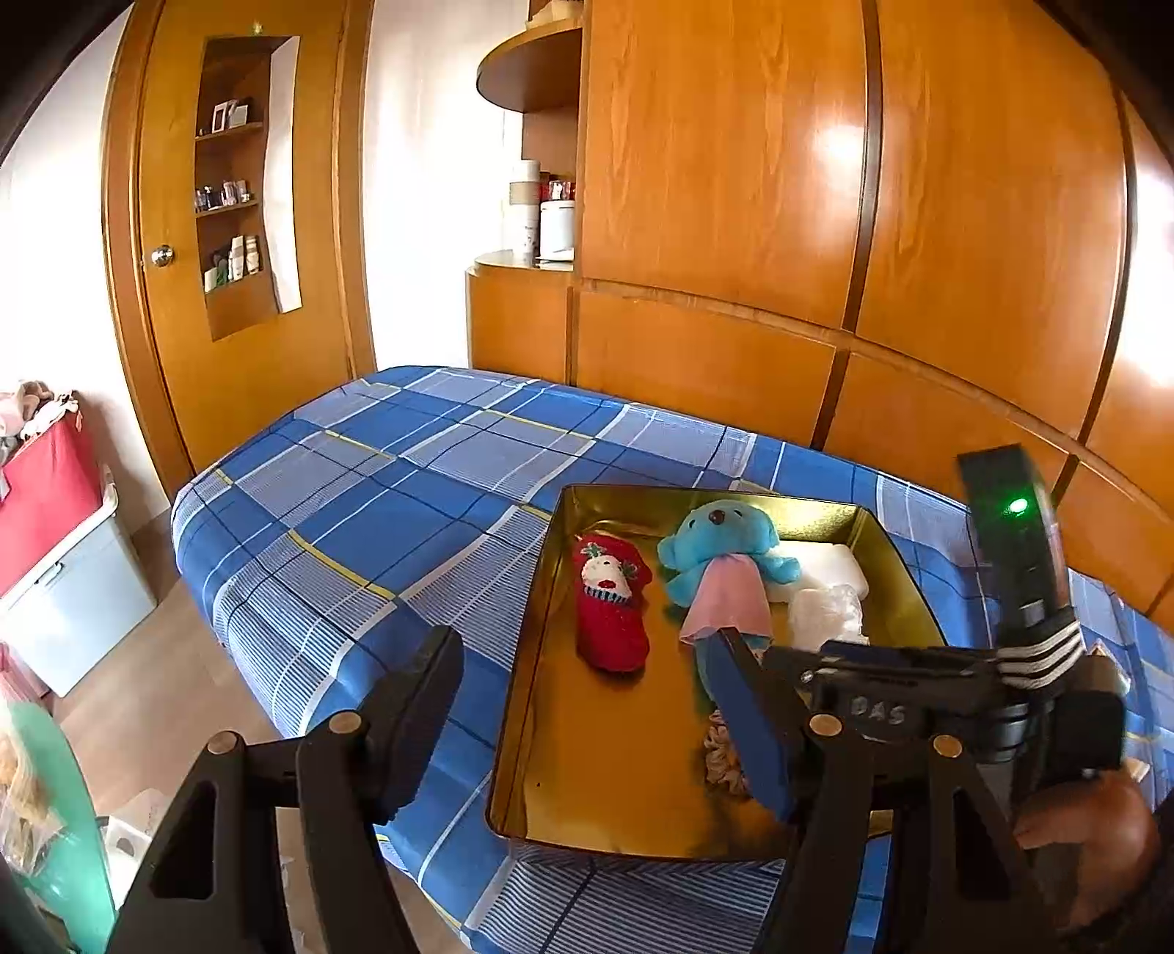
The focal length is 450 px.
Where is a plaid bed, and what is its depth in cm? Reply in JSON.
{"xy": [353, 500], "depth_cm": 41.7}
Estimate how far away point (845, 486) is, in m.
0.463
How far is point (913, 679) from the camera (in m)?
0.121
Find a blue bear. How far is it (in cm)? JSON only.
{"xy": [723, 558], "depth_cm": 29.6}
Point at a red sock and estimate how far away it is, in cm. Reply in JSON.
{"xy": [611, 613], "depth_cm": 27.9}
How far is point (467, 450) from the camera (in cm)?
50.3
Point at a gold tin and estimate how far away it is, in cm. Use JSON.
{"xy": [892, 566], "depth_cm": 29.6}
